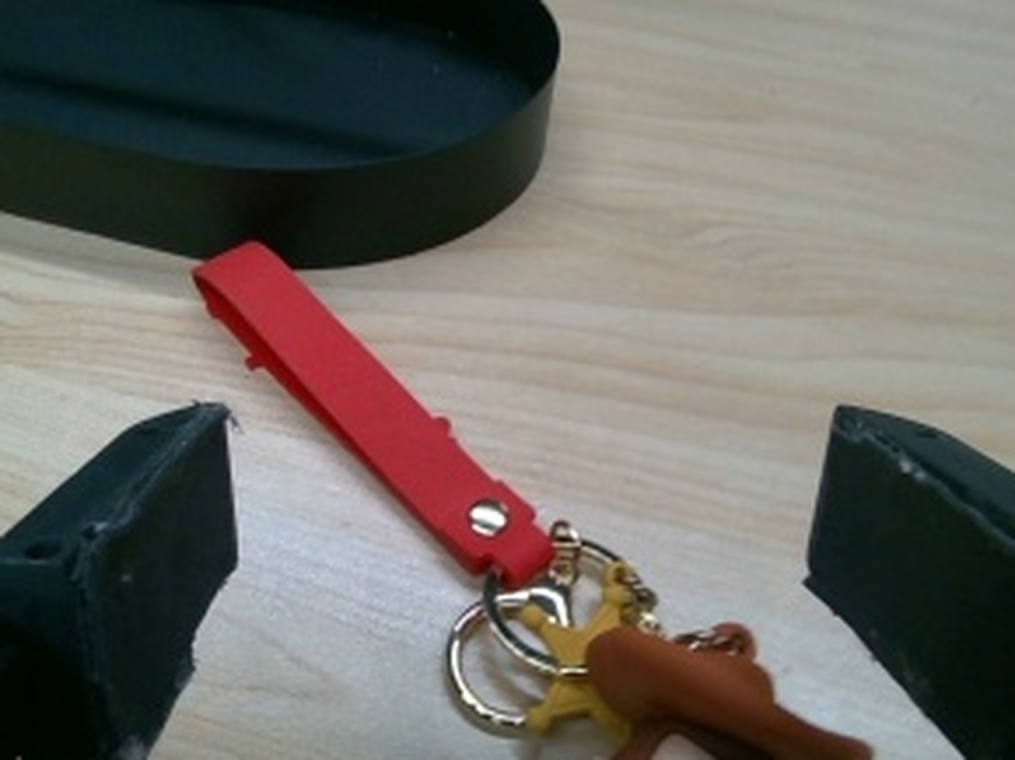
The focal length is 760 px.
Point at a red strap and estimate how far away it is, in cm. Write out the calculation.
Position in the image: (274, 313)
Endpoints: (344, 444), (400, 385)
Span in the image = √((400 - 344)² + (444 - 385)²) = 81 px
True span ≈ 1.7 cm
Depth = focal length × true span / span in the image = 760 × 1.7 / 81 = 16.0 cm
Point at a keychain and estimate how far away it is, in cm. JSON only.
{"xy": [677, 695], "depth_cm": 10.0}
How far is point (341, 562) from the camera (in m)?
0.144
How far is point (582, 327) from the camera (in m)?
0.189
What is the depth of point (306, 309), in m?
0.171
